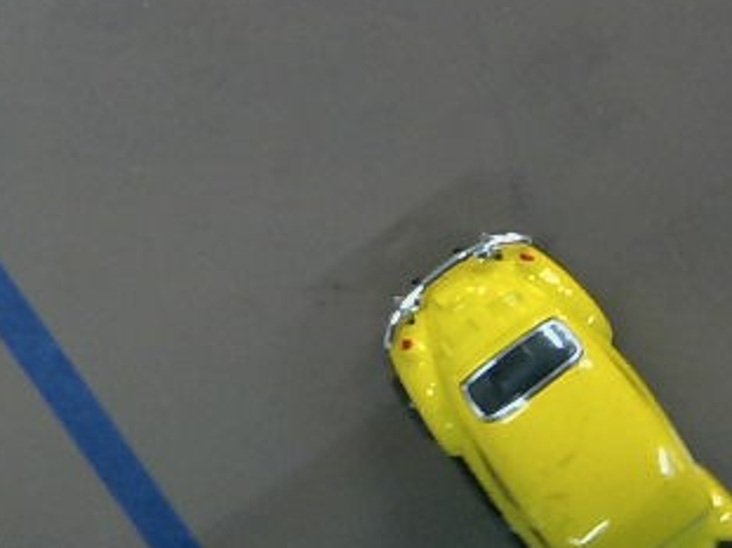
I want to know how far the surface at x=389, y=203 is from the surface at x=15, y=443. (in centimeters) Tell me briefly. Straight-line distance, the surface at x=389, y=203 to the surface at x=15, y=443: 10.5 centimeters.
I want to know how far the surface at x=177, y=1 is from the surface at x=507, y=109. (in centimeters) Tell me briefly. Straight-line distance, the surface at x=177, y=1 to the surface at x=507, y=109: 8.2 centimeters.
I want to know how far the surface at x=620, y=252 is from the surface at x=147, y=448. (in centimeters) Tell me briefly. Straight-line distance, the surface at x=620, y=252 to the surface at x=147, y=448: 12.3 centimeters.
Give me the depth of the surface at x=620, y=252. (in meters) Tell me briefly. The distance between the lens and the surface at x=620, y=252 is 0.269 meters.
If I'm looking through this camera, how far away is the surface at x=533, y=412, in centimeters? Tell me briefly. In this image, the depth of the surface at x=533, y=412 is roughly 23.9 centimeters.
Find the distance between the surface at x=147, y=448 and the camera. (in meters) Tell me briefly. The surface at x=147, y=448 appears at a camera distance of 0.263 meters.
